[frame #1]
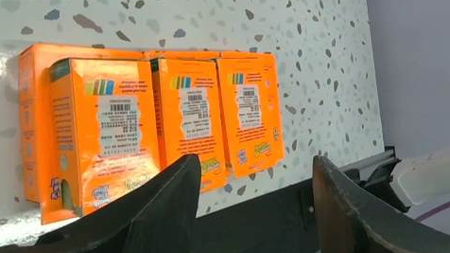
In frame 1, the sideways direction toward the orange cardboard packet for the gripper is left.
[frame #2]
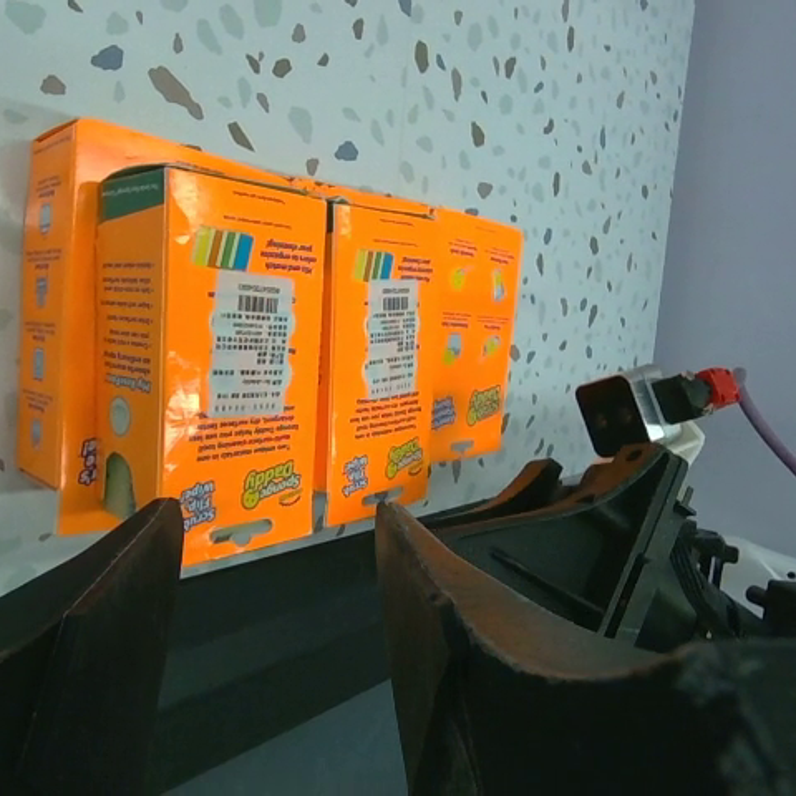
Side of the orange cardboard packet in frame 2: left.
